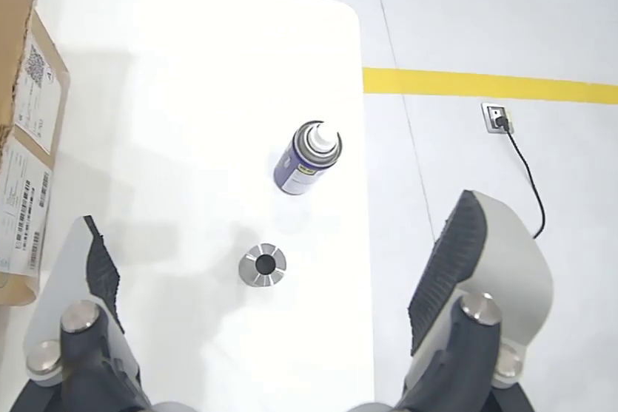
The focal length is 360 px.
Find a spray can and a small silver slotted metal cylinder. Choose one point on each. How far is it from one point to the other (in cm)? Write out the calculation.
Spray can: at (308, 158), depth: about 30.6 cm
Small silver slotted metal cylinder: at (262, 267), depth: about 31.7 cm
Offset across the image: about 10.3 cm
Depth offset = 31.7 - 30.6 = 1.1 cm
Total distance = sqrt(offset across the image^2 + depth offset^2) = sqrt(10.3^2 + 1.1^2) = 10.4 cm
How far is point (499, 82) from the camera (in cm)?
133.1
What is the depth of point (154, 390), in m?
0.317
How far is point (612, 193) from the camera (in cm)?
130.9
